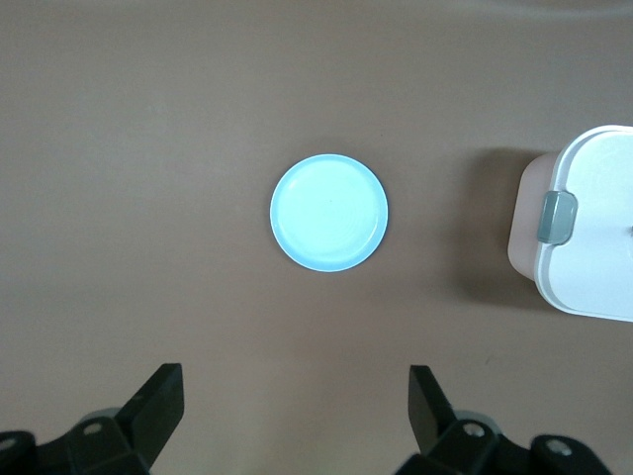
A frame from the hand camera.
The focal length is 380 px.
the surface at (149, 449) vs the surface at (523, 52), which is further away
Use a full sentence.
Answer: Comparing the surface at (523, 52) and the surface at (149, 449), the more distant object is the surface at (523, 52).
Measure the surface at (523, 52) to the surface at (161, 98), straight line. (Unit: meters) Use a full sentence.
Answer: The straight-line distance between the surface at (523, 52) and the surface at (161, 98) is 0.570 m.
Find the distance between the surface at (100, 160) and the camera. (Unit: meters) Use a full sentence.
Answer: Measured from the camera, the surface at (100, 160) is 0.614 m away.
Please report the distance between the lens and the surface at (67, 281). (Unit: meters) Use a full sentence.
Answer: The distance from the camera to the surface at (67, 281) comes out to 0.641 m.
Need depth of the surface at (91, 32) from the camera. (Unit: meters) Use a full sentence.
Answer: The depth of the surface at (91, 32) is 0.587 m.
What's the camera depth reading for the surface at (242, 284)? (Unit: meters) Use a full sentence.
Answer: The distance between the lens and the surface at (242, 284) is 0.641 m.
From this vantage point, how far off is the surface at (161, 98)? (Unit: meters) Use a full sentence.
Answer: In camera coordinates, the surface at (161, 98) has a depth of 0.600 m.
